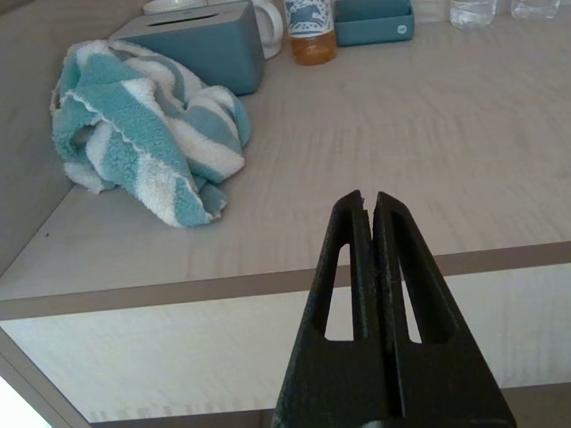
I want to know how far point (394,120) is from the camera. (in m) 0.44
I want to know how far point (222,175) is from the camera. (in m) 0.39
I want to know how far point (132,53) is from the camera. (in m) 0.45
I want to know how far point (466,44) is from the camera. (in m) 0.58
